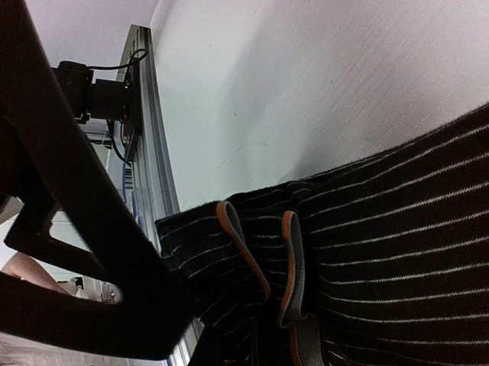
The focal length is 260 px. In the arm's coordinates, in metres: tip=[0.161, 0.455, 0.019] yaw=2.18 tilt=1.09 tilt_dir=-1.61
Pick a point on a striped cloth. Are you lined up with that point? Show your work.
Striped cloth: at (394, 221)
Where the gripper would land if lowered vertically: (286, 303)
Gap right in the picture ≈ 0.053 m
Gap up in the picture ≈ 0.037 m
Picture right, in the arm's axes = (cos(yaw), sin(yaw)) = (cos(2.18), sin(2.18)) = (-0.572, 0.820)
Picture up, in the arm's axes = (-sin(yaw), cos(yaw)) = (-0.820, -0.572)
Move = gap right × picture right + gap up × picture up = 0.053 × (-0.572, 0.820) + 0.037 × (-0.820, -0.572) = (-0.061, 0.022) m
Goal = tip + move = (0.161, 0.455) + (-0.061, 0.022) = (0.100, 0.477) m
Length of the move = √((-0.061)² + 0.022²) = 0.065 m
Lined up (within 0.02 m)? 0.065 ≥ 0.02, so no
